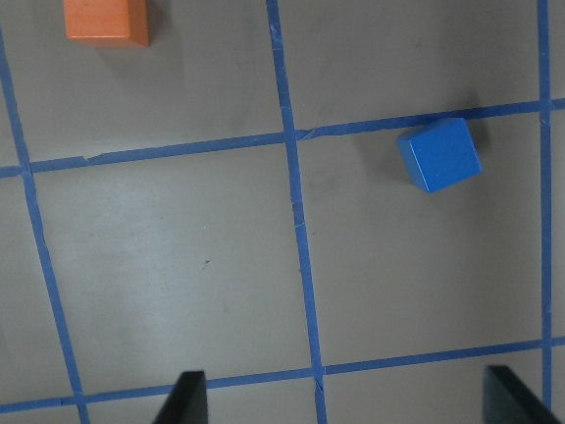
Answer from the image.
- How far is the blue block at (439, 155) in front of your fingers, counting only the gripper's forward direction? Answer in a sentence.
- In the gripper's forward direction, the gap from the tips to the blue block at (439, 155) measures 22.8 cm.
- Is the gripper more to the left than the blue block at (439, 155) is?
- Yes.
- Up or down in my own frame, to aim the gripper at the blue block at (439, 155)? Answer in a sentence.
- To aim directly at the blue block at (439, 155), the end effector must shift, in its own frame, up.
